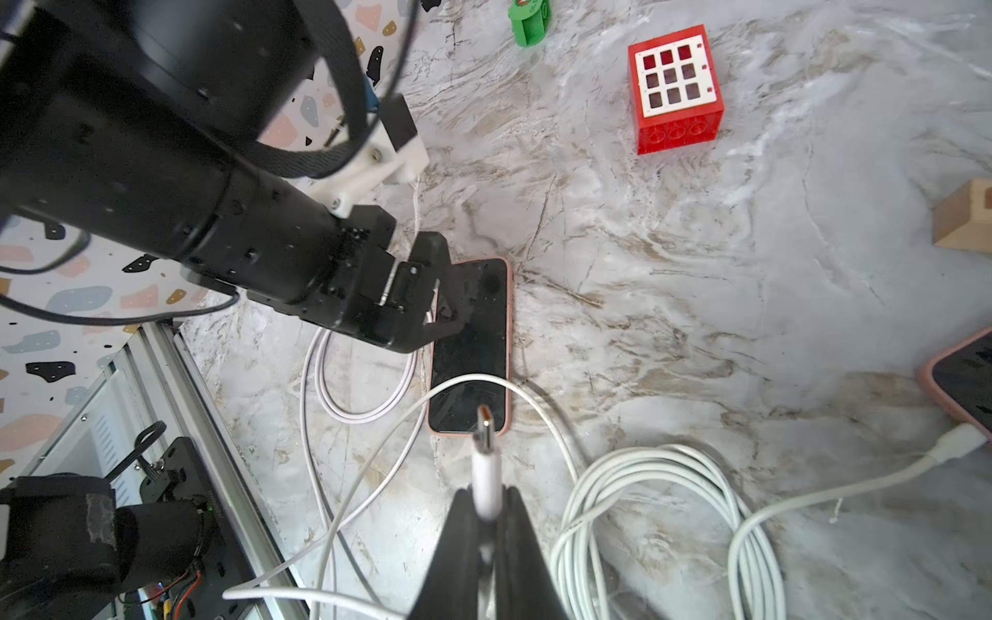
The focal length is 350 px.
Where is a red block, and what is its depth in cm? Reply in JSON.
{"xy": [677, 97], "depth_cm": 29.2}
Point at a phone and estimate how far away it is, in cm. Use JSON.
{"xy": [477, 350], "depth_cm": 30.1}
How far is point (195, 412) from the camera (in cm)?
40.6
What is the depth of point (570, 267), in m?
0.31
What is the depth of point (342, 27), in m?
0.12
